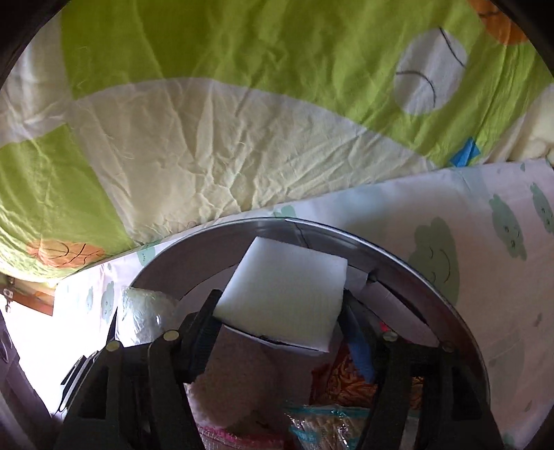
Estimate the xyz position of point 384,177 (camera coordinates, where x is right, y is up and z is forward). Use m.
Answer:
(0.094, 0.055, 0.169)

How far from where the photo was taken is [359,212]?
167mm

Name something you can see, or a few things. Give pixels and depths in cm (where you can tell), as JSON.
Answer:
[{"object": "white foam block", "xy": [284, 294], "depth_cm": 10.1}, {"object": "clear packet", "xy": [321, 426]}, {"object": "red-orange patterned cloth", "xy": [347, 380]}]

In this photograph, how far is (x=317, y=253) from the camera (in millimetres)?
116

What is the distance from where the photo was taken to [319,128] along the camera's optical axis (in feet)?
0.434

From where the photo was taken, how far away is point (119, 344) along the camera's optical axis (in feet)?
0.202

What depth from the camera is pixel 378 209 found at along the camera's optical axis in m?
0.162

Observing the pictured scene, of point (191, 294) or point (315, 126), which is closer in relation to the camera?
point (315, 126)

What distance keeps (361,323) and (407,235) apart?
0.327ft

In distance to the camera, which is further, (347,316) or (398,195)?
(398,195)

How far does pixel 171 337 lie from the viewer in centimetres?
7.2

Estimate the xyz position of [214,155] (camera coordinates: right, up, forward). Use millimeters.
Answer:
(-50, 63, 150)

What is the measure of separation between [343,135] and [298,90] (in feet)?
0.158

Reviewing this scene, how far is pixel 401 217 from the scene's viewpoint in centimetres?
15.2

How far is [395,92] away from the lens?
0.098m

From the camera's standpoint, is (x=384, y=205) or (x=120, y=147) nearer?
(x=120, y=147)

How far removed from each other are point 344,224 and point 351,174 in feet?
0.147

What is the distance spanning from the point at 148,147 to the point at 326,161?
0.138 meters
